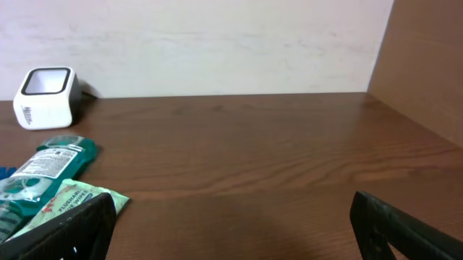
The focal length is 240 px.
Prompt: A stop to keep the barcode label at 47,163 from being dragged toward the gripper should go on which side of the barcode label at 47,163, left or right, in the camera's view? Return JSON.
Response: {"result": "right"}

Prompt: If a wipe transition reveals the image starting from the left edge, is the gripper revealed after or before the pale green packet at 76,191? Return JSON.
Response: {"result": "after"}

